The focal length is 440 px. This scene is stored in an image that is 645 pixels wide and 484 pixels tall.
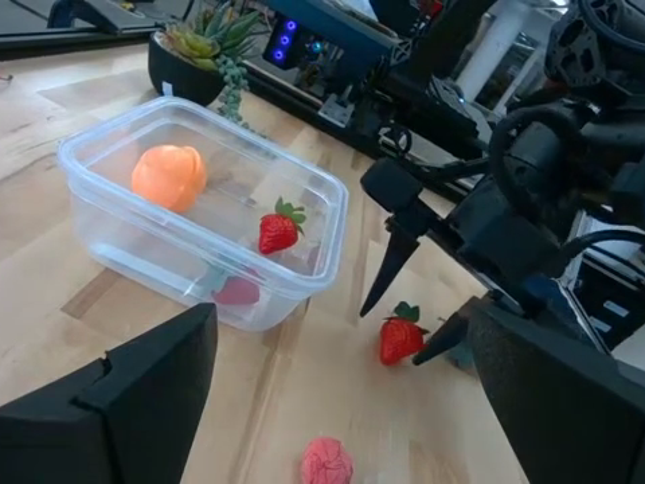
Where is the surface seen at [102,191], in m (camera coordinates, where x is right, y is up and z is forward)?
(-0.112, 0.026, 0.217)

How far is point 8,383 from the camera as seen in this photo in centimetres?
18.5

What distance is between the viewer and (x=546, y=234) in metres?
0.244

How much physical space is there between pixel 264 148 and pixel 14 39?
0.284 meters

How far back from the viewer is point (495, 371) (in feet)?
0.314

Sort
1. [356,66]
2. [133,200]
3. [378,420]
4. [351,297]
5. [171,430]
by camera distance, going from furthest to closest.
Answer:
[356,66] → [351,297] → [378,420] → [133,200] → [171,430]

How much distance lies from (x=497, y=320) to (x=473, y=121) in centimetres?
94.6

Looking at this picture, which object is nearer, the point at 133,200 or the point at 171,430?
the point at 171,430

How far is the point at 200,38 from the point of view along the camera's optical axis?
50.0cm

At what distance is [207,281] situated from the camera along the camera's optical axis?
251 millimetres

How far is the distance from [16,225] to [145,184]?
0.085 metres

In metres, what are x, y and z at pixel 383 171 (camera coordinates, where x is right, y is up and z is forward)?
(0.042, 0.048, 0.301)

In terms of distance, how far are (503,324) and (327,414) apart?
18.8cm

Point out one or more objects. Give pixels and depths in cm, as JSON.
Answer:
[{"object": "strawberry", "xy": [278, 229], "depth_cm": 33.1}, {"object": "round orange-red fruit", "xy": [169, 176], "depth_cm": 31.1}]

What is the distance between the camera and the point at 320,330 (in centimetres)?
31.6

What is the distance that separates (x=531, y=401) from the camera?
3.29 inches

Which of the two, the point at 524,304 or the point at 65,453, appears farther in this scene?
the point at 524,304

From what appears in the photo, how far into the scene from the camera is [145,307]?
256 mm
